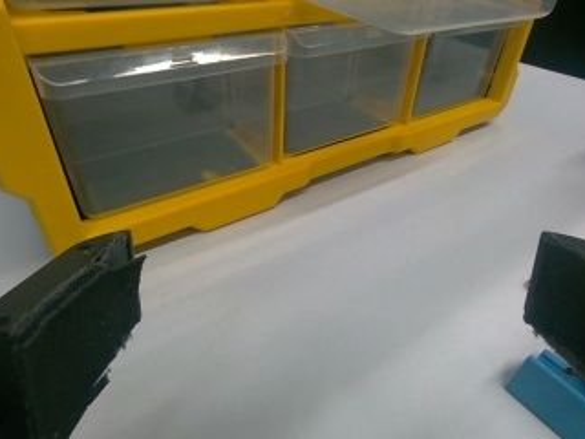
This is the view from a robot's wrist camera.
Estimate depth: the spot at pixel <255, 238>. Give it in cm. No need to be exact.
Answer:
~24 centimeters
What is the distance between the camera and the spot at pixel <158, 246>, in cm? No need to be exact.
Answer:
~23 centimeters
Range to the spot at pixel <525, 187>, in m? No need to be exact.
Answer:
~0.30 meters
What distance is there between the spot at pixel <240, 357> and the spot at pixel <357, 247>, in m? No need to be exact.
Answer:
~0.10 meters
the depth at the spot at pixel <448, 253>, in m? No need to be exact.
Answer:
~0.24 meters
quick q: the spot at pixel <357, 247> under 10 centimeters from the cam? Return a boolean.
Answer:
False
